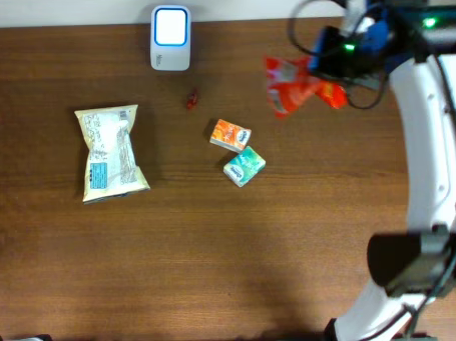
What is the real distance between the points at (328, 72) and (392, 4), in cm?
13.5
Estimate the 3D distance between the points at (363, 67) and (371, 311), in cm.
31.2
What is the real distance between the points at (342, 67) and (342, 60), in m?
0.01
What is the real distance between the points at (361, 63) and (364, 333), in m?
0.35
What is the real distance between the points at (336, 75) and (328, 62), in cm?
2.2
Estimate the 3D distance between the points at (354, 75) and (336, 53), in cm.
3.9
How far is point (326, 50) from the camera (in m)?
0.64
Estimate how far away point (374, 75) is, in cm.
65.2
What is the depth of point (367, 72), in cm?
60.0
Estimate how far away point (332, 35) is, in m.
0.64
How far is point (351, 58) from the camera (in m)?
0.60
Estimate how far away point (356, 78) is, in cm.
64.7
